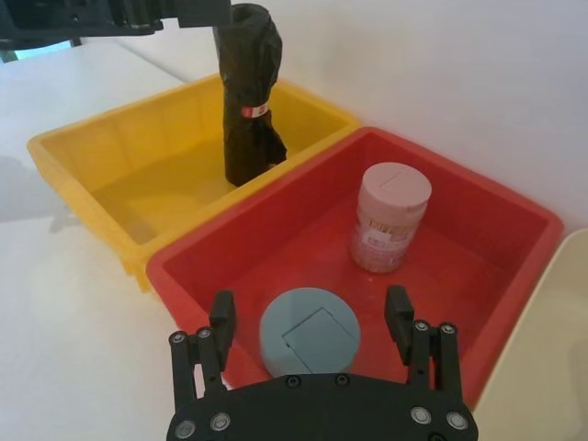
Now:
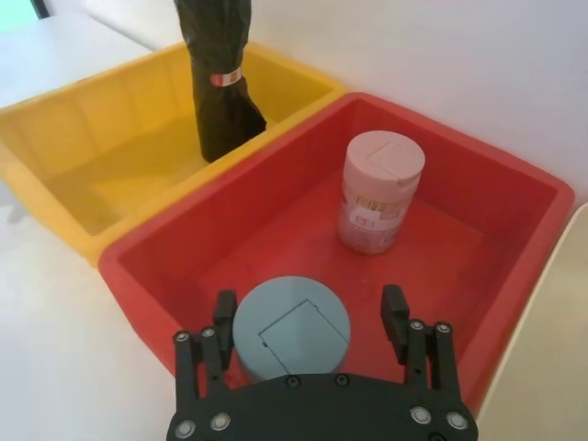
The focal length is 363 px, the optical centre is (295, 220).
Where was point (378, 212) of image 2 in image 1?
[388, 234]
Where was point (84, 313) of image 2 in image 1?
[118, 316]
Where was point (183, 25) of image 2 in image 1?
[222, 64]
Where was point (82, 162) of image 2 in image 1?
[116, 179]
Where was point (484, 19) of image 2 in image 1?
[484, 71]
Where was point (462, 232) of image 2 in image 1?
[463, 257]
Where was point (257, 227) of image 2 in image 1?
[277, 244]
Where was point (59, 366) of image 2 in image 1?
[96, 362]
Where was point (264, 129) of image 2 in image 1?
[284, 156]
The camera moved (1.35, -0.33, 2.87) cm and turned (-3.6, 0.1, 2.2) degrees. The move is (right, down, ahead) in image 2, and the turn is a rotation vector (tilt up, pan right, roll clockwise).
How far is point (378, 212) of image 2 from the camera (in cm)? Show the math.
Same point in image 1: (388, 234)
Lens distortion: small
Corrected for the turn = (388, 234) rotated by (3.6, -0.1, -2.2) degrees = (387, 208)
Shift in x = 387 - 378 = 9 px, too small to triangulate
Depth by eye ≈ 23.5 cm
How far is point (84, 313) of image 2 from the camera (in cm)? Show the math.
Same point in image 1: (118, 316)
Lens distortion: small
Corrected for the turn = (118, 316) rotated by (3.6, -0.1, -2.2) degrees = (123, 299)
Shift in x = 123 - 84 = 39 px
Pixels from centre = 123 - 295 = -172 px
Depth = (focal length · move right - pixels from centre · move ahead) / shift = (363 · 1.35 - (-172) · 2.87) / 39 = (490.05 - (-493.64)) / 39 = 983.69 / 39 = 25.2 cm
